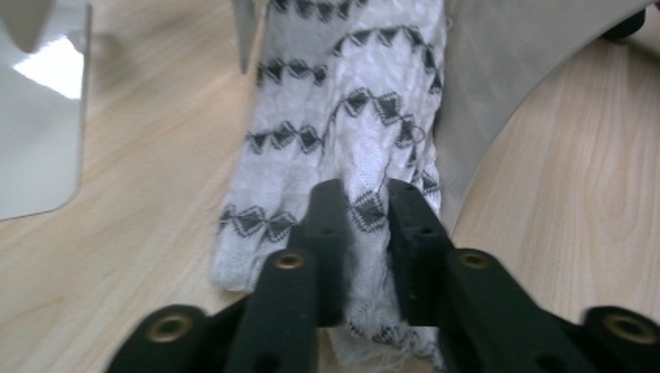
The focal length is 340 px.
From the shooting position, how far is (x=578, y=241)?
5.74 inches

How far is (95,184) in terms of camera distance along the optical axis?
0.130 metres

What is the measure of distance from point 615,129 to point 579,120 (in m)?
0.021

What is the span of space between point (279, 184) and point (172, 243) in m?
0.046

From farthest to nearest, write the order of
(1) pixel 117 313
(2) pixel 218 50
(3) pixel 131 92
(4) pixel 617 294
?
(2) pixel 218 50, (3) pixel 131 92, (4) pixel 617 294, (1) pixel 117 313

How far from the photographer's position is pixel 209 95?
161 mm

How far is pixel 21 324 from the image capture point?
0.340ft

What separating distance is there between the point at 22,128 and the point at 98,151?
0.033 metres

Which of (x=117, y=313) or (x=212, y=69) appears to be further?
(x=212, y=69)

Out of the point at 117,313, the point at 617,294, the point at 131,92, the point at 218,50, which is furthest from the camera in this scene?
the point at 218,50

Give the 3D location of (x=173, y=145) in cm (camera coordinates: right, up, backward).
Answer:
(-6.7, 1.8, -14.4)

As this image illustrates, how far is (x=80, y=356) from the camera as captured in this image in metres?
0.101

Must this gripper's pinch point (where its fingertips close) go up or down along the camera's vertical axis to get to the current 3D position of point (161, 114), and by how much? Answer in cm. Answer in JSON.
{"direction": "up", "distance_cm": 4.0}

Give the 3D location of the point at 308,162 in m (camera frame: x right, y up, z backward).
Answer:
(-0.008, 0.009, -0.120)

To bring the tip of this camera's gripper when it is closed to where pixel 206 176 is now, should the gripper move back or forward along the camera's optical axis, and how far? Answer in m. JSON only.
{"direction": "forward", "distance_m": 0.025}

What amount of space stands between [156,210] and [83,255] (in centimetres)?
2.7

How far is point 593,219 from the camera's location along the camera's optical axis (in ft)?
0.501

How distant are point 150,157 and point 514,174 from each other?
164 mm

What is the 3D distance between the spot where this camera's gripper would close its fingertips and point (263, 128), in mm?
51

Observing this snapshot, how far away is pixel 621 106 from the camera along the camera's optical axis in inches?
7.85

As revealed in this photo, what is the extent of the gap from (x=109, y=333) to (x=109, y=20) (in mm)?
162

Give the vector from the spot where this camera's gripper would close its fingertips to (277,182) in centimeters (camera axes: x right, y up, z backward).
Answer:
(-2.8, 0.9, -0.3)

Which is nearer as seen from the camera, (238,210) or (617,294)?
(238,210)

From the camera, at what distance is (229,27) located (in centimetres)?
19.0

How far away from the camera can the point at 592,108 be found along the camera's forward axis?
195mm

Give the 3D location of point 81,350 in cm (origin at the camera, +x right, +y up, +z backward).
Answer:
(-7.6, -5.0, -10.2)

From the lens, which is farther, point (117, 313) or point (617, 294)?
point (617, 294)
